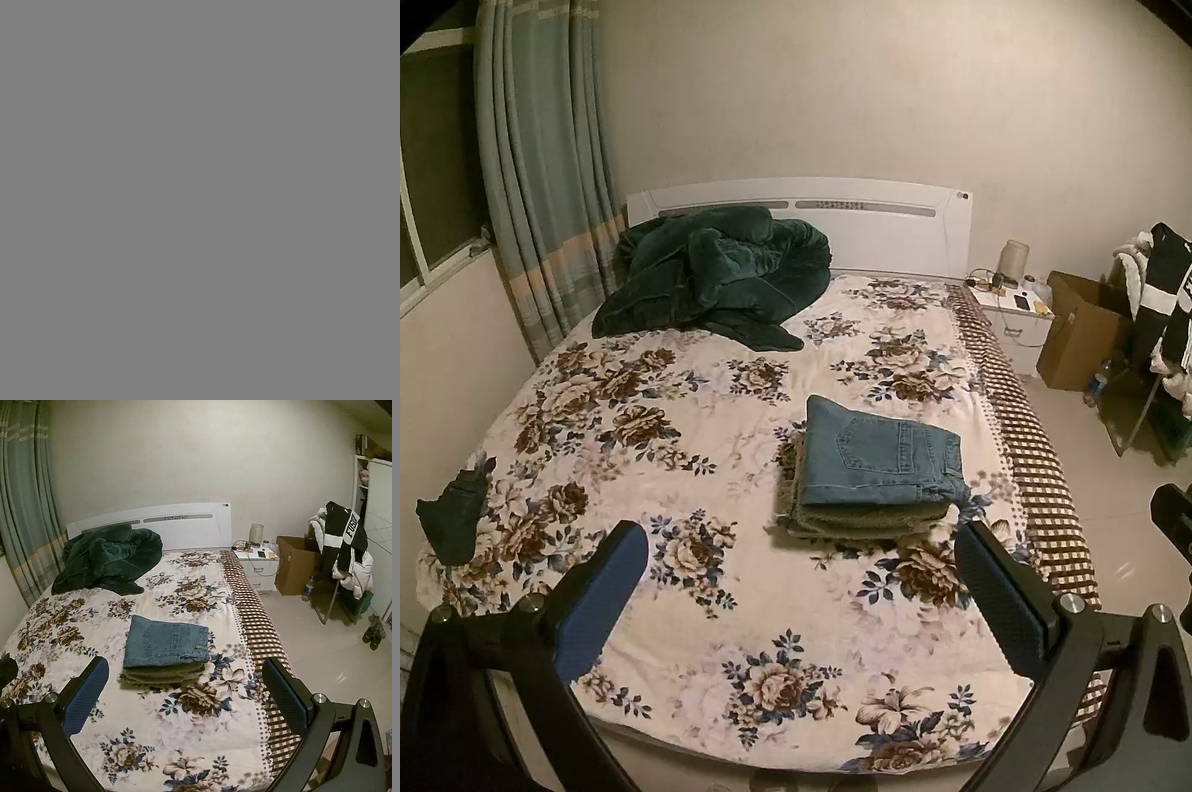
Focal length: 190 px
- How long would a straight line from the cardboard box at pixel (294,564) to the nightstand at pixel (260,567) be? [m]
- 0.42 metres.
- If you stretched a string from the surface at (72,549) straight to the surface at (90,512), how long would it be? [m]
- 0.50 metres.
- How much distance separates the camera from the nightstand at pixel (260,567)? [m]
- 1.83 metres.
- i need the depth for the surface at (319,565)
[m]
- 1.74 metres.
- delta depth the cardboard box at pixel (294,564) vs the surface at (72,549)? [m]
- 0.28 metres.
